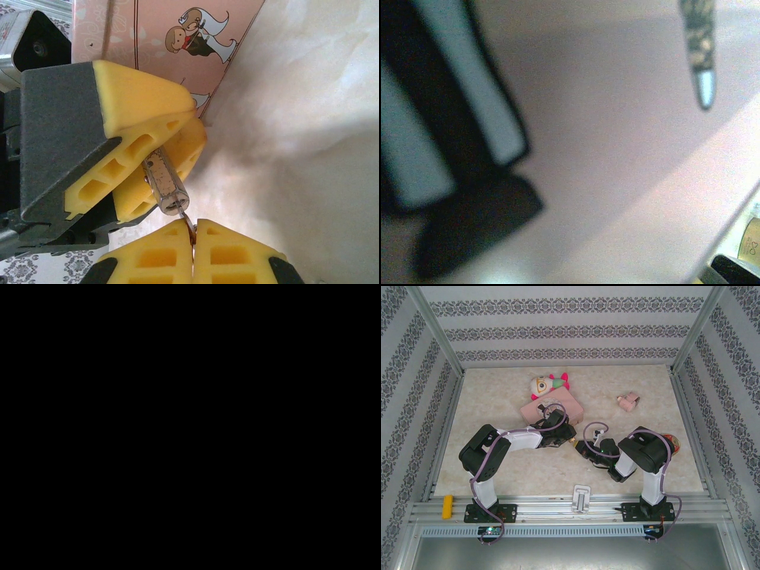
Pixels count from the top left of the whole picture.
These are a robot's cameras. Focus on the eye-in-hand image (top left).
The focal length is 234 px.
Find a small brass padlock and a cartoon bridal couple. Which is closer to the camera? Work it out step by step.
Small brass padlock: at (164, 177), depth ≈ 9.3 cm
Cartoon bridal couple: at (198, 32), depth ≈ 12.0 cm
Depths: 9.3 < 12.0
Answer: small brass padlock
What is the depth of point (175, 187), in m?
0.091
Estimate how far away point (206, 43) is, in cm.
12.6
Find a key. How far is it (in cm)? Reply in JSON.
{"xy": [190, 224], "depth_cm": 8.4}
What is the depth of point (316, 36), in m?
0.085
